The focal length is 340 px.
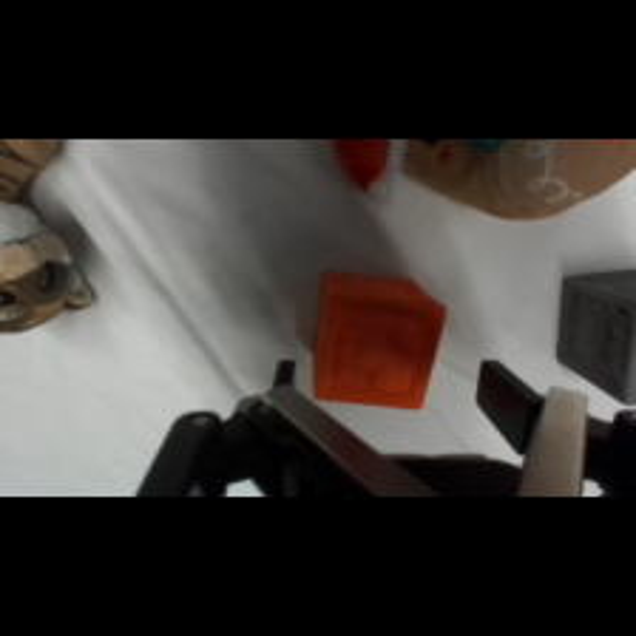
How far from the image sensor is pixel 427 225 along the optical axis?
0.19m

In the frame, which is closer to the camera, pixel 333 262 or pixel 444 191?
pixel 444 191

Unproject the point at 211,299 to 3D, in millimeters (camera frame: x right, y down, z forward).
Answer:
(-64, -14, 205)

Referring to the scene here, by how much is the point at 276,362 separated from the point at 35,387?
0.514 ft

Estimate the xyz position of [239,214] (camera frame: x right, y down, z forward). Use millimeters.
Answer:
(-44, -60, 190)

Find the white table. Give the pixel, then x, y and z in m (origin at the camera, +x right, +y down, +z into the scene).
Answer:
(171,356), at (-0.093, 0.022, 0.217)

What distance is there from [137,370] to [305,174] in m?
0.16

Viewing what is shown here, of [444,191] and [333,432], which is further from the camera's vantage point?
[444,191]

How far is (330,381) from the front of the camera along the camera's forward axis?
16.9 cm

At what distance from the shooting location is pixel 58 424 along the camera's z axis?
230mm

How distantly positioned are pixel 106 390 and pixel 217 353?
0.257ft

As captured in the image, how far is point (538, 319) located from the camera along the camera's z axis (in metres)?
0.21

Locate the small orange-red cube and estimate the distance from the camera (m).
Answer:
[376,342], 0.163 m

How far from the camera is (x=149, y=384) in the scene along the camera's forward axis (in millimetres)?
222

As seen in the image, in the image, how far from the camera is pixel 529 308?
21.0 cm

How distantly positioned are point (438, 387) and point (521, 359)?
5.5 cm

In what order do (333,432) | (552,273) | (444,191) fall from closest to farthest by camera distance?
1. (333,432)
2. (444,191)
3. (552,273)

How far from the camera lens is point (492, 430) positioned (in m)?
0.24

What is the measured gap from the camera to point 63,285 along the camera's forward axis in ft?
0.55
